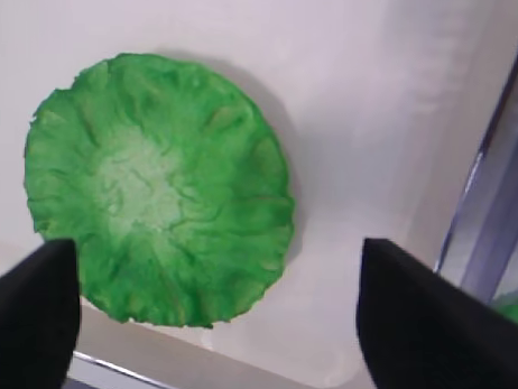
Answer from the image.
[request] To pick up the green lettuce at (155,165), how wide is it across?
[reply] 11.4 cm
